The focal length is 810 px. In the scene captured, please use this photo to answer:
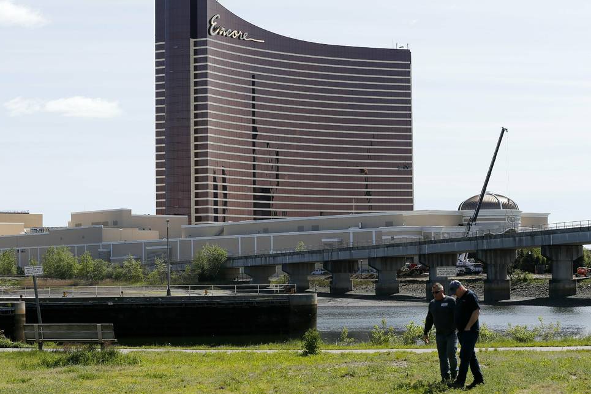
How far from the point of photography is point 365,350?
27.1 m

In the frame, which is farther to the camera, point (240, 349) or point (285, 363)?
point (240, 349)

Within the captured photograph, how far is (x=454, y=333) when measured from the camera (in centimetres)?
1834

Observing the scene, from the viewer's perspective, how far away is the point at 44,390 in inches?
738

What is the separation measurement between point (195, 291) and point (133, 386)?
55224 millimetres

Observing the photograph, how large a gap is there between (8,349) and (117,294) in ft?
131

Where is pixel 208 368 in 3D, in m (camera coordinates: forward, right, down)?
(22.15, -2.37, 4.67)

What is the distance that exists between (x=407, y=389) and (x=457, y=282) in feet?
8.46

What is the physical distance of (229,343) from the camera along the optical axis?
46.6m

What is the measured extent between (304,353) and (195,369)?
4188mm

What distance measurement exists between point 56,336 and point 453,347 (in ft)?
46.9

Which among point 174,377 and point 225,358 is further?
point 225,358

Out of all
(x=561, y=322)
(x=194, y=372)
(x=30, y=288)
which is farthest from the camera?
(x=30, y=288)

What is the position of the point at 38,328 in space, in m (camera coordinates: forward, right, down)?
(27.29, -8.63, 4.43)

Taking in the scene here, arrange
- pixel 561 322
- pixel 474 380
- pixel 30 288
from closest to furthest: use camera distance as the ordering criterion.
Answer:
pixel 474 380
pixel 561 322
pixel 30 288

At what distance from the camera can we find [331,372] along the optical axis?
2048 centimetres

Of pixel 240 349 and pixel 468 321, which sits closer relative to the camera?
pixel 468 321

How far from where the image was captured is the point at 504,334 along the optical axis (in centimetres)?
4138

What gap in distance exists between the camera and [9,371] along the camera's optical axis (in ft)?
73.2

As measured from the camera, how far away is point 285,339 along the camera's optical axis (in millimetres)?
47399

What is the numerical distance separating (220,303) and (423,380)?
36684mm

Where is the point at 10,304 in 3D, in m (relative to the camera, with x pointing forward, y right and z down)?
(51.09, -17.98, 6.75)

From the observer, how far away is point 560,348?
26.3 meters
